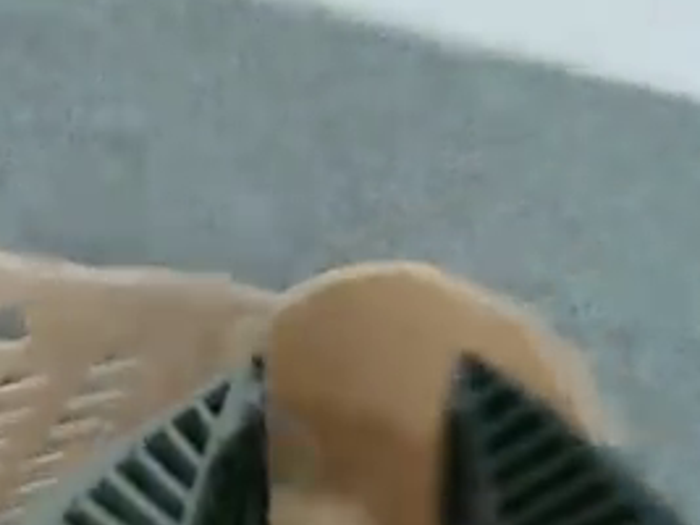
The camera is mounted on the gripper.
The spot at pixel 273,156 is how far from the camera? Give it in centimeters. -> 47.7
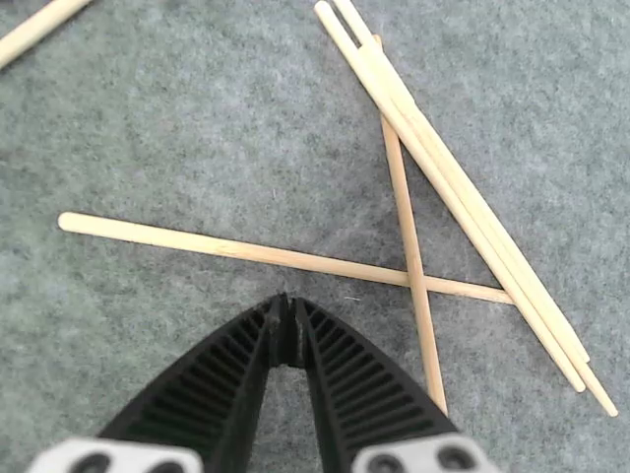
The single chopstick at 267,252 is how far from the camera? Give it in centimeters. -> 15.3
